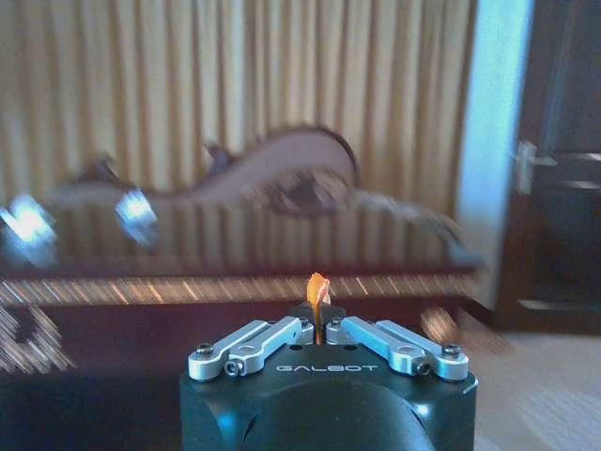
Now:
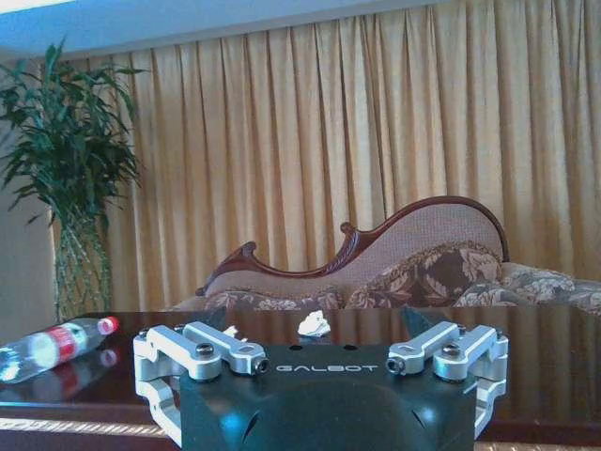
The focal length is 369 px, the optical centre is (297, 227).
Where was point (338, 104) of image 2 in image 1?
[213, 15]
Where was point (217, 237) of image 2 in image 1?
[69, 152]
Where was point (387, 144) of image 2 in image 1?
[262, 68]
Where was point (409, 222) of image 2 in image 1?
[275, 147]
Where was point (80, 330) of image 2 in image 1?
out of view
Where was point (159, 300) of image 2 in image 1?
out of view
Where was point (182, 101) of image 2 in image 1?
out of view
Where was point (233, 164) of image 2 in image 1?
[88, 68]
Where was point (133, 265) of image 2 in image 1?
out of view
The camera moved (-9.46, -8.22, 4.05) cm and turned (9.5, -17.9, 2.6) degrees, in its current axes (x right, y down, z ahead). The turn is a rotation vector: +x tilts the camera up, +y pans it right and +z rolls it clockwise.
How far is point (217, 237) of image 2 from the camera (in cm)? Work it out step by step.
In image 1: (69, 152)
Lens distortion: small
Corrected for the turn = (69, 152) rotated by (-9.5, 17.9, -2.6) degrees = (207, 226)
Parallax in y = 226 - 237 = -11 px
Pixels from centre = 226 - 227 = -1 px
Depth = (focal length × move down - pixels from centre × move ahead) / parallax = (369 × (-8.22) - (-1) × 4.05) / (-11) = (-3033.18 - (-4.05)) / (-11) = -3029.13 / (-11) = 275.4 cm
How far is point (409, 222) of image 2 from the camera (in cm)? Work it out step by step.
In image 1: (275, 147)
Lens distortion: small
Corrected for the turn = (275, 147) rotated by (-9.5, 17.9, -2.6) degrees = (389, 207)
Parallax in x = 389 - 409 = -20 px
Pixels from centre = 389 - 297 = 92 px
Depth = (focal length × move right - pixels from centre × move ahead) / parallax = (369 × (-9.46) - 92 × 4.05) / (-20) = (-3490.74 - 372.6) / (-20) = -3863.34 / (-20) = 193.2 cm
